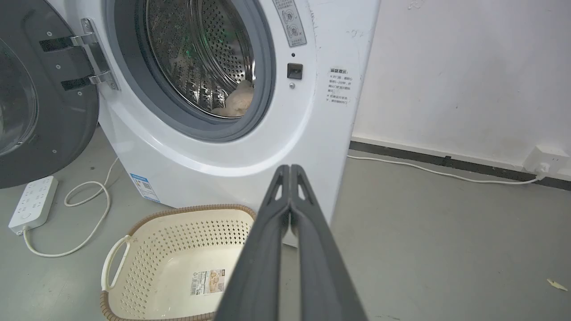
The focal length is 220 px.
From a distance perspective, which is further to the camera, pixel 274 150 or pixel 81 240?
pixel 81 240

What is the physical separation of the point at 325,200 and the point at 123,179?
823mm

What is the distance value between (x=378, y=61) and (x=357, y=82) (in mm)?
558

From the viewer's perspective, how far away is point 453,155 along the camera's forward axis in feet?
2.711

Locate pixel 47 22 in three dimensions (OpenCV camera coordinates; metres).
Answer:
(-0.407, -0.235, 0.348)

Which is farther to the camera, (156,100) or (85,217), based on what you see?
(85,217)

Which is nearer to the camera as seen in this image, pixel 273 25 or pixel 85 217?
pixel 273 25

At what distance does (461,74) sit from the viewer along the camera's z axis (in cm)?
67.2

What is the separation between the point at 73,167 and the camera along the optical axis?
90.7cm

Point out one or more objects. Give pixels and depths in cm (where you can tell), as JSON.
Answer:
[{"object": "white power strip", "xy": [32, 202]}, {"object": "socket", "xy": [546, 162]}, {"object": "plush", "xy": [238, 100], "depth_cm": 52.2}]

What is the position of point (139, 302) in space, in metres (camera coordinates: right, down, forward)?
(-0.318, 0.319, 0.464)

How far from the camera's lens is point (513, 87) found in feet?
2.104

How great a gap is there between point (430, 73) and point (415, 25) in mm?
162

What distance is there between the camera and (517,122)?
0.692 meters

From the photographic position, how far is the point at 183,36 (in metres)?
0.537

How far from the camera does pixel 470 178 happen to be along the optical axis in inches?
31.92

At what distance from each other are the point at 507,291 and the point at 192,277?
2.624 ft

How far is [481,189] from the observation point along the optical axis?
77.5 centimetres
